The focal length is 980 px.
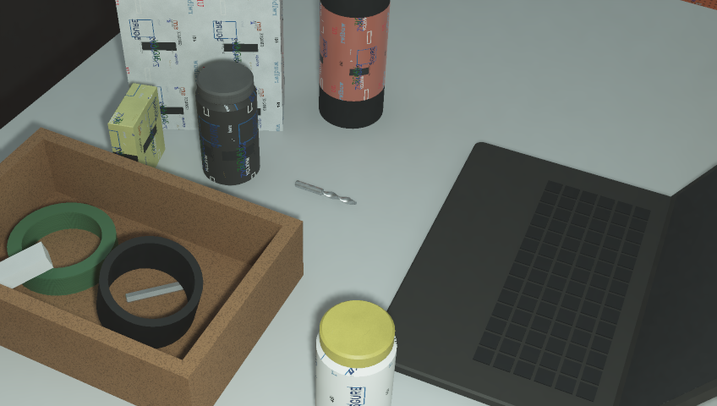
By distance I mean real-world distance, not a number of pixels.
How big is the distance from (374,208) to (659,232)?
29.5 cm

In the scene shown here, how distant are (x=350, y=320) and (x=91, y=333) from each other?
22.1 cm

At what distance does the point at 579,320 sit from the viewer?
0.921m

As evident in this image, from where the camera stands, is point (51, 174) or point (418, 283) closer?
point (418, 283)

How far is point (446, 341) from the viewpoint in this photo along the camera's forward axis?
899mm

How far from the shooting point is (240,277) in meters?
0.958

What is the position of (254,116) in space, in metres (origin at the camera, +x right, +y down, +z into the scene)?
(-0.106, -0.089, 1.009)

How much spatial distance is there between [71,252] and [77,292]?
55 millimetres

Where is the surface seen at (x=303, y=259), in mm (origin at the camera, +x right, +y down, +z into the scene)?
(-54, 54, 951)

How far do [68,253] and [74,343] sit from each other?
6.62 inches

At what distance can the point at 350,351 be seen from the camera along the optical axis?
0.738 metres

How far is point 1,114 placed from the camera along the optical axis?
1592 mm

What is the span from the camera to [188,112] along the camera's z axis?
1.103 metres

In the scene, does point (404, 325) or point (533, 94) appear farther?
point (533, 94)

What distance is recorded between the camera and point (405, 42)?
126.2cm

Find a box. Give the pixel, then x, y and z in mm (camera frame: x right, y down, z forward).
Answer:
(138,126), at (-224, -78, 999)

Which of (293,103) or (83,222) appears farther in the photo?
(293,103)

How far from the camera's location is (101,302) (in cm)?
86.1
